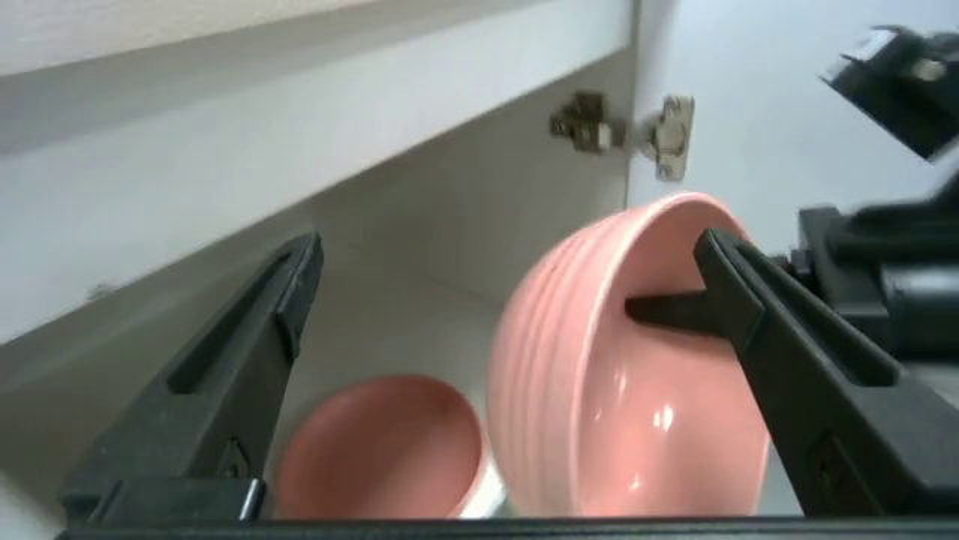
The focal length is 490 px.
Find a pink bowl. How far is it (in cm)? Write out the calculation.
Position in the image: (381, 462)
Edge pixels: (288, 447), (481, 447)
Size in pixels = 481 - 288 = 193 px
True size ~ 16.5 cm
Distance from the camera = focal length * true size / size in pixels = 490 * 16.5 / 193 = 41.9 cm
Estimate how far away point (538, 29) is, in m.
0.232
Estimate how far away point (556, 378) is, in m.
0.144
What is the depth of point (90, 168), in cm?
11.7
